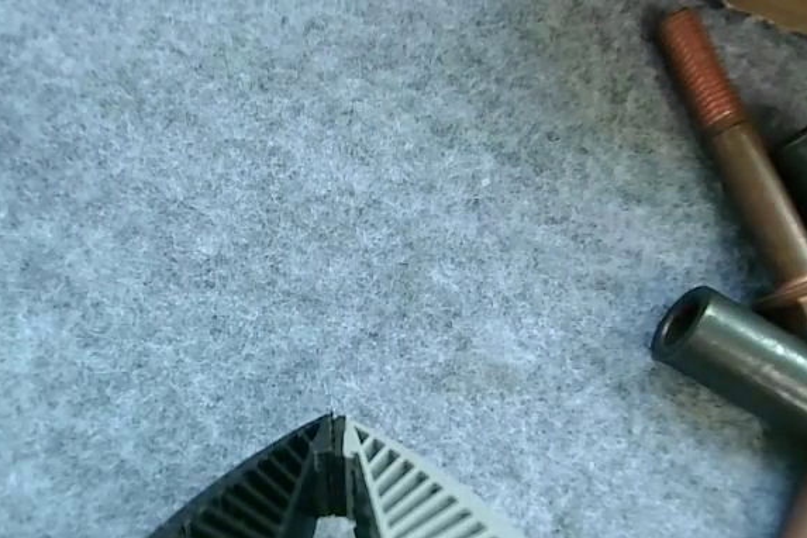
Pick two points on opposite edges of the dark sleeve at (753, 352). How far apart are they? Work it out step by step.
Physical size ≈ 1.6 cm
Opposite edges: (727, 398), (770, 324)
Apparent size = √((770 - 727)² + (398 - 324)²) = 86 px
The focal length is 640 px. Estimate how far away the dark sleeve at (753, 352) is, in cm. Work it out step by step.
Depth = focal length · physical size / apparent size = 640 · 1.6 / 86 = 11.9 cm
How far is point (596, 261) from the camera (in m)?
0.131
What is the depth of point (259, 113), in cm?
12.5
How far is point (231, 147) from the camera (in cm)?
12.5
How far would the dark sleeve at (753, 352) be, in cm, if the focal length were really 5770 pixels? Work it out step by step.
Depth = focal length · physical size / apparent size = 5770 · 1.6 / 86 = 107.3 cm
